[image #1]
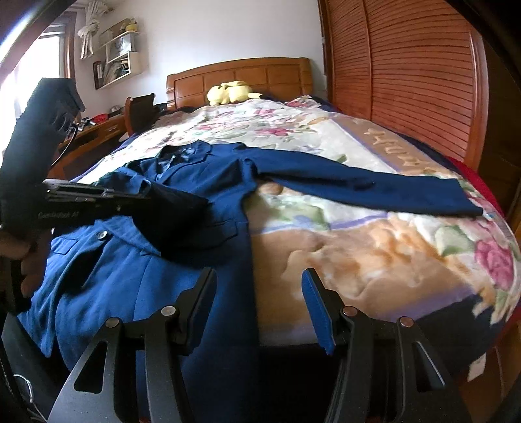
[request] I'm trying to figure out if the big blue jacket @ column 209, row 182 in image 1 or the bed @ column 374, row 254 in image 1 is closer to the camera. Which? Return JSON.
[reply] {"answer": "bed"}
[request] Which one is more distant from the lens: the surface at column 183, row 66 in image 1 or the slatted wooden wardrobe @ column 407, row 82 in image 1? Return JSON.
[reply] {"answer": "surface at column 183, row 66 in image 1"}
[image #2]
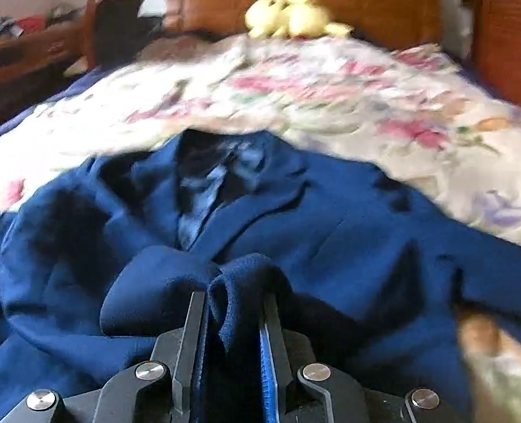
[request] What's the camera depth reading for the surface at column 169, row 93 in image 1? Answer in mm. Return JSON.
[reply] {"answer_mm": 1602}
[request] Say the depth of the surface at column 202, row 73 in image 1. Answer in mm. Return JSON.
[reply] {"answer_mm": 1526}
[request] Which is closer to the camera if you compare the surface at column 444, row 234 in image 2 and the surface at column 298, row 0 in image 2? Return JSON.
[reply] {"answer": "surface at column 444, row 234 in image 2"}
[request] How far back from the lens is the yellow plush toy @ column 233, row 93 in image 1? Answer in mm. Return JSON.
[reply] {"answer_mm": 1431}
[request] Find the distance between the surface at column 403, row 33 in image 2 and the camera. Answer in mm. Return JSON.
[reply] {"answer_mm": 1498}
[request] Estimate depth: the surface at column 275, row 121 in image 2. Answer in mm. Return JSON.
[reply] {"answer_mm": 636}
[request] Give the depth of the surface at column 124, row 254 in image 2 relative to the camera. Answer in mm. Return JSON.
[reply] {"answer_mm": 289}
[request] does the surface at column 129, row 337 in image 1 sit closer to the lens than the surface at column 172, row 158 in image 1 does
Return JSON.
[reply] {"answer": true}
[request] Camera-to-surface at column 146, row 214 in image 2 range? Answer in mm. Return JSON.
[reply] {"answer_mm": 343}
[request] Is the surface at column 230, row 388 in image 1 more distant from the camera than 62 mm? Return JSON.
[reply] {"answer": true}
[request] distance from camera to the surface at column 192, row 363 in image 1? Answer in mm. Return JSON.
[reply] {"answer_mm": 111}
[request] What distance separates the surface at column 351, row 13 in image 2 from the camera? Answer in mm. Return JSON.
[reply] {"answer_mm": 1516}
